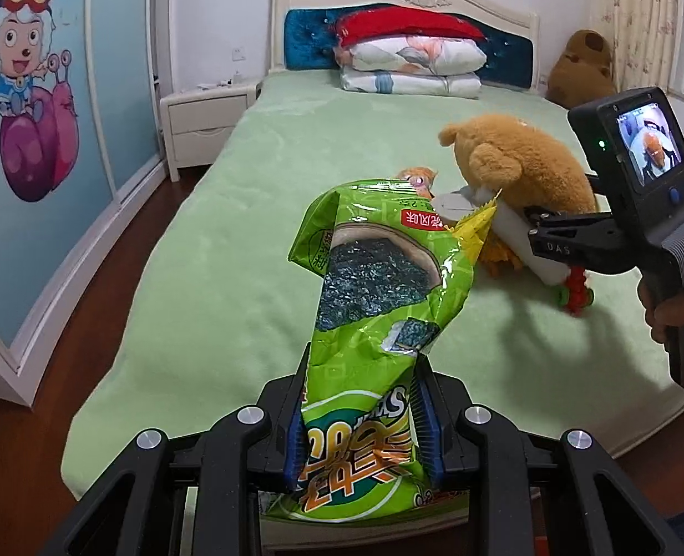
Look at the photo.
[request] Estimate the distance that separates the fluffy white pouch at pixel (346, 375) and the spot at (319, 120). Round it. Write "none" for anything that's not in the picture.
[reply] none
[request] Camera-to-bed at pixel (208, 298) range? Round it. Write "none" for anything that's not in the picture.
[reply] About 29 cm
[request] Do you have the green snack bag in sight? Write 1 for yes and 0 for no.
[reply] 1
